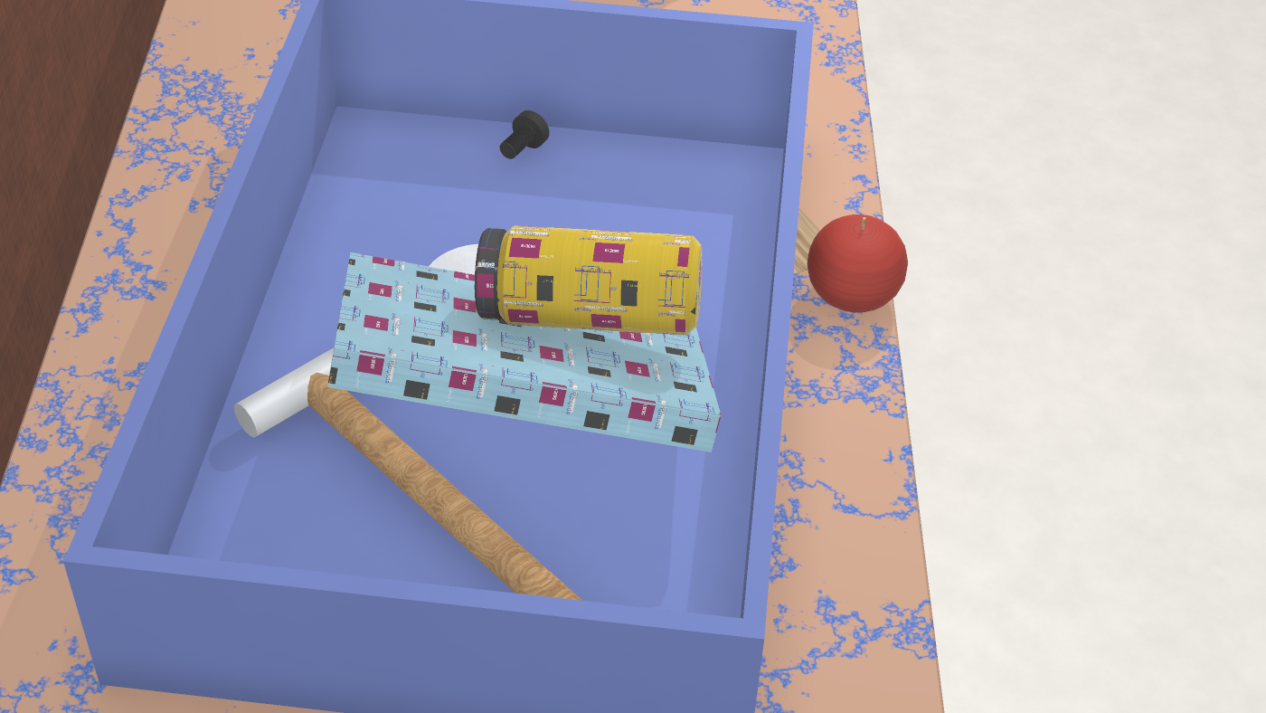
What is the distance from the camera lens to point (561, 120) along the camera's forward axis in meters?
1.537

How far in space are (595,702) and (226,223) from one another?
426mm

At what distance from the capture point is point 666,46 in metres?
1.473

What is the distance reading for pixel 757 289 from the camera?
1.408m

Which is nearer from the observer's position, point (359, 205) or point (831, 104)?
point (359, 205)

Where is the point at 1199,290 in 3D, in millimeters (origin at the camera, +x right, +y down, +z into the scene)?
(771, -89, 2525)

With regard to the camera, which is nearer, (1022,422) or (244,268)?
(244,268)

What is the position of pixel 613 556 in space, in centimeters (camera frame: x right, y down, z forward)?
(-1.3, 13.2, 122.0)

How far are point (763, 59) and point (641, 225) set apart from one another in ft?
0.541

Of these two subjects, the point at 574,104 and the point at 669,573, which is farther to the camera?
the point at 574,104

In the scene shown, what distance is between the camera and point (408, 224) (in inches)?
57.04

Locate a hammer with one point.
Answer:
(400, 471)

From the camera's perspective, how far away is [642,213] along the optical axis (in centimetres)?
146.6

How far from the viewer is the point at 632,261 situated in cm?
120.7

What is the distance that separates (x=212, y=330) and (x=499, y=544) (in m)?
0.253

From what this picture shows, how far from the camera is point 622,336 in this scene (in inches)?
50.46

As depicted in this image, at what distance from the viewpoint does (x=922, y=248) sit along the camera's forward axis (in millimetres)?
2571

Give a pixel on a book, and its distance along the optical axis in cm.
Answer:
(514, 366), 119.3 cm

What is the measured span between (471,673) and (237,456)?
282 mm
